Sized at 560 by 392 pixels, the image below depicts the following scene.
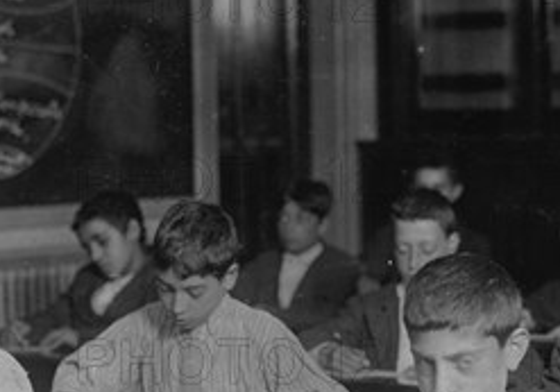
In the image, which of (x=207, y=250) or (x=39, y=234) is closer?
(x=207, y=250)

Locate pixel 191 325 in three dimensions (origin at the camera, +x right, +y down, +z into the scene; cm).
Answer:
(-20, 29, 427)

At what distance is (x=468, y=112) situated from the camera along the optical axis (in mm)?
8066

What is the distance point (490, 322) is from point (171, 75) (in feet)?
17.4

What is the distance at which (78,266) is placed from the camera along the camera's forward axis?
24.0ft

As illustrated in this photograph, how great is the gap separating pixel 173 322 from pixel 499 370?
1783mm

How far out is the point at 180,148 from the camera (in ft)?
25.8

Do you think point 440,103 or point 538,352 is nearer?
point 538,352

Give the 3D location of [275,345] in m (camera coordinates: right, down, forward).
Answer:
(-0.01, 0.33, 4.17)

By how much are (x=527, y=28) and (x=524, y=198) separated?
71cm

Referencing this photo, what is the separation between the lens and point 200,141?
7.94 meters

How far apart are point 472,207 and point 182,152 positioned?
1.25 metres

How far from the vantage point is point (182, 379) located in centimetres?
431

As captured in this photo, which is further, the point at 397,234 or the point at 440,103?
the point at 440,103

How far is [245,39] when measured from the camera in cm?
834

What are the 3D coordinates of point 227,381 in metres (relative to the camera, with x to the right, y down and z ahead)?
(-0.12, 0.42, 4.24)

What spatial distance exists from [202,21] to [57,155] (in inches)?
41.8

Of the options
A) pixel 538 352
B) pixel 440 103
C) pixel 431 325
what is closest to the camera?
pixel 431 325

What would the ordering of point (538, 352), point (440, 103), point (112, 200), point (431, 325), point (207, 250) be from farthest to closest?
1. point (440, 103)
2. point (112, 200)
3. point (538, 352)
4. point (207, 250)
5. point (431, 325)

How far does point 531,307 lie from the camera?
19.5 ft

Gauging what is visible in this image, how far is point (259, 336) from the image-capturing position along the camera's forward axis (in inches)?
165

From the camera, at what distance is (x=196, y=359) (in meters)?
4.28
